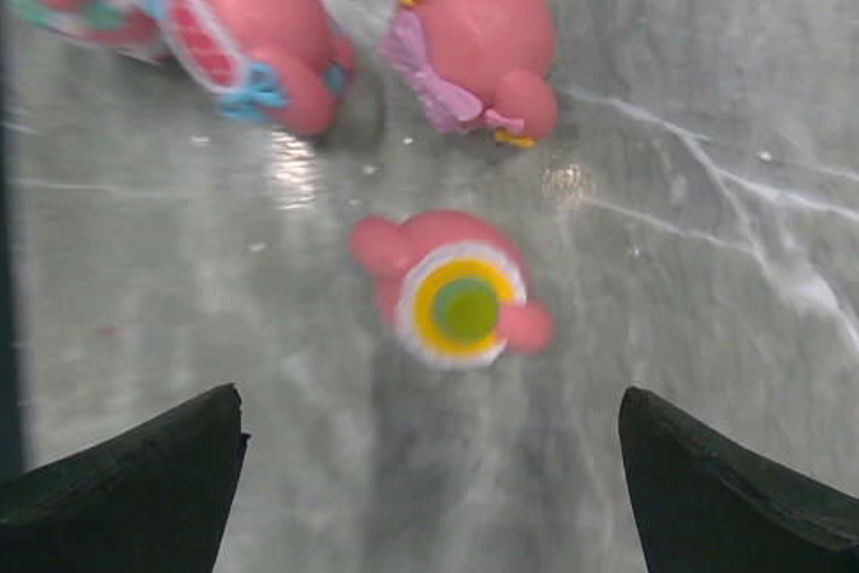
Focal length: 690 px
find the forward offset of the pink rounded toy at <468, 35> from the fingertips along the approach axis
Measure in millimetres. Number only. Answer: 73
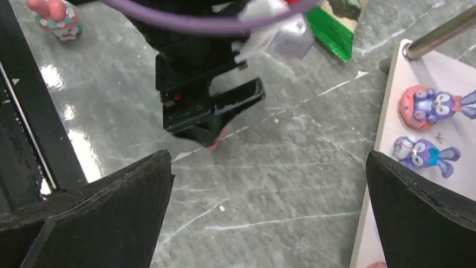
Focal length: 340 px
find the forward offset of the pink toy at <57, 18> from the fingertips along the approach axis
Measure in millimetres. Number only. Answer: 255
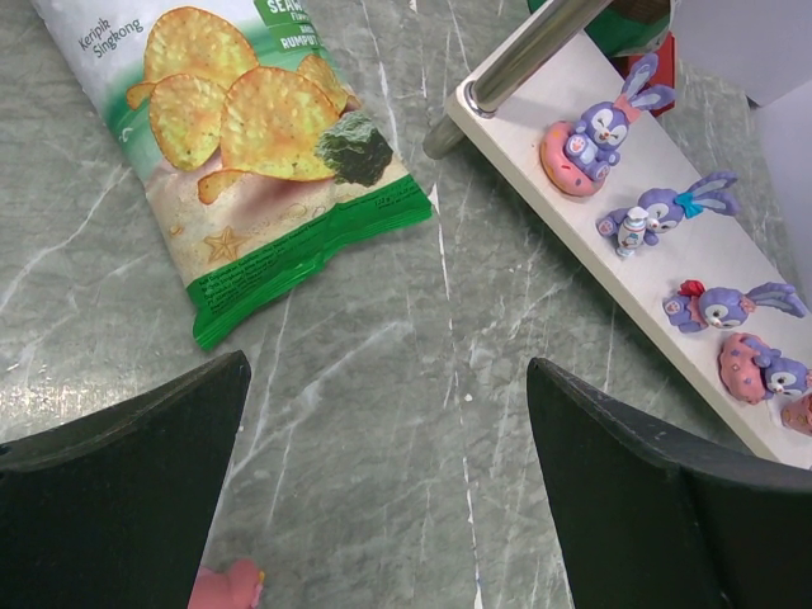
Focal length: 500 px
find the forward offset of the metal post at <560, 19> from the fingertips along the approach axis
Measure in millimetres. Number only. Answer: 236
